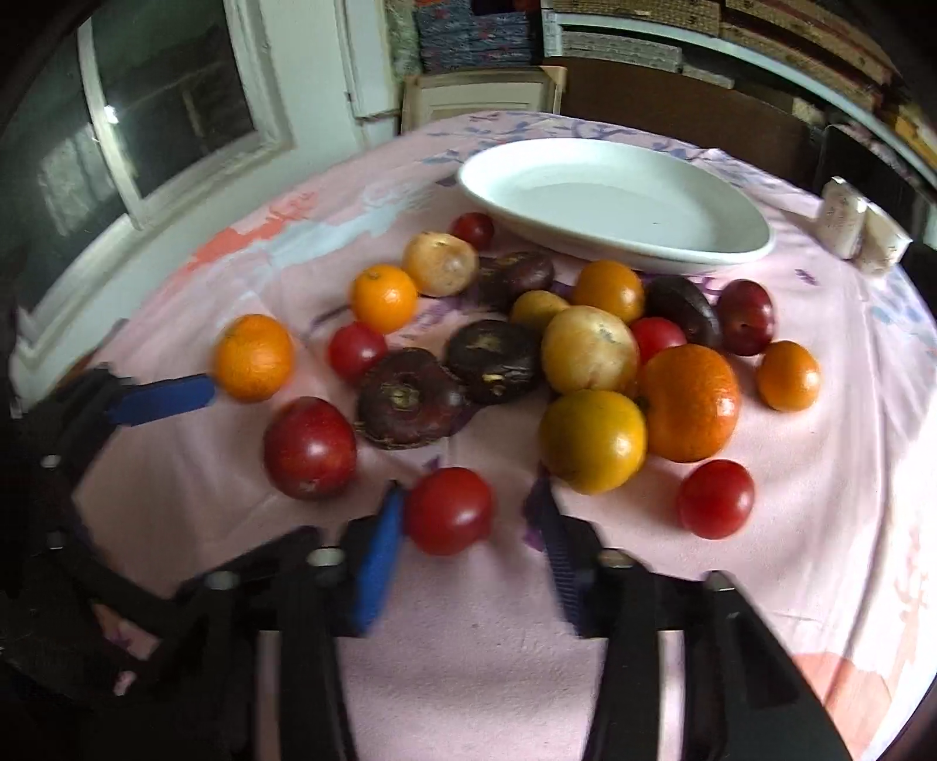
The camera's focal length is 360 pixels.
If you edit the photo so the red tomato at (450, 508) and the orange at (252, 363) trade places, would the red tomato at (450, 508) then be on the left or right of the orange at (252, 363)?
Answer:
left
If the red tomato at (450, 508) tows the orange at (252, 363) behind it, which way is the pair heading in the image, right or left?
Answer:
right
